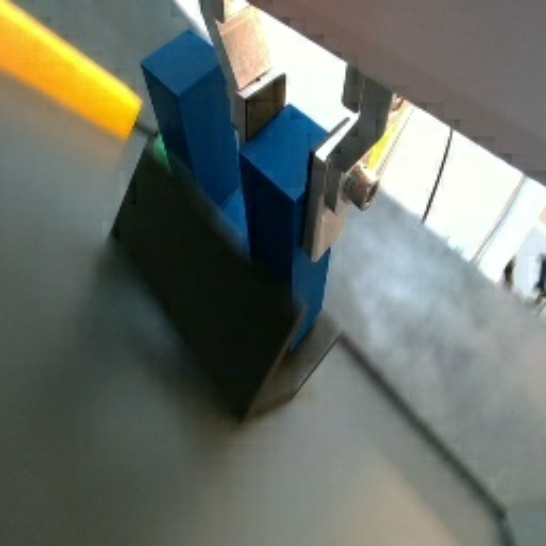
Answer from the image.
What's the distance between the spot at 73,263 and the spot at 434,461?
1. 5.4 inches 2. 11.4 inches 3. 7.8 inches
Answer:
2.
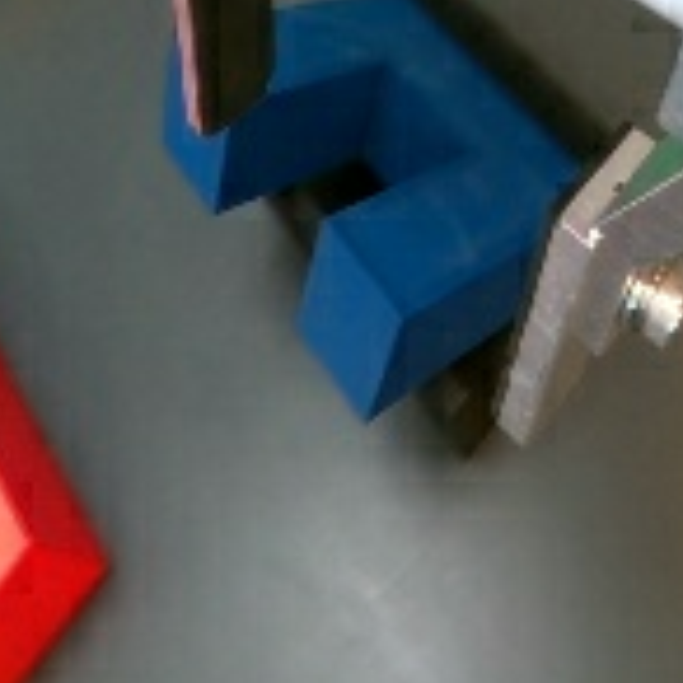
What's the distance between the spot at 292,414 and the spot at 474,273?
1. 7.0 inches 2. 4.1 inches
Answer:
2.
